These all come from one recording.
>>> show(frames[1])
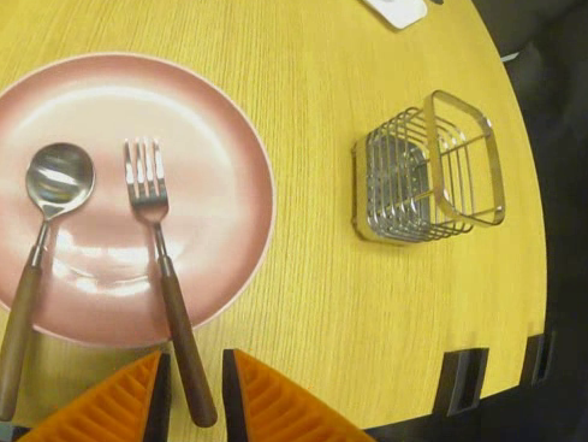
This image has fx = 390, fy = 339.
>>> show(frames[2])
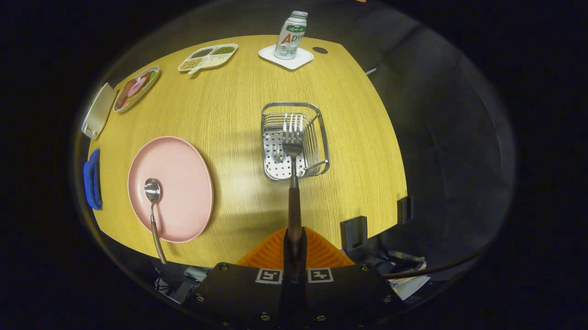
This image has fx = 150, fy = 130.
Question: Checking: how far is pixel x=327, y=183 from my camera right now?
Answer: ~281 mm

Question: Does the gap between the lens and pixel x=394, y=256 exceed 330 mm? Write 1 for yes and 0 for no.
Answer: 1

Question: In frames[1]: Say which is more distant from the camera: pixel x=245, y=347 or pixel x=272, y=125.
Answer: pixel x=272, y=125

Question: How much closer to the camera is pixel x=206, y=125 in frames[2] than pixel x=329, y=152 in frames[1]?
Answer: 98 mm

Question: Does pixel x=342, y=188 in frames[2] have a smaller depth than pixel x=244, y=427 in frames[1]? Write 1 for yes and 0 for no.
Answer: 0

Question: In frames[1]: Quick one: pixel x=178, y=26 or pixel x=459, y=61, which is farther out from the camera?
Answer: pixel x=459, y=61

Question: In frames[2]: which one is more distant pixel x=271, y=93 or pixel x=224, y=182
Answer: pixel x=271, y=93

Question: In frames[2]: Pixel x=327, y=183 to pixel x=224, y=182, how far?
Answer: ~191 mm

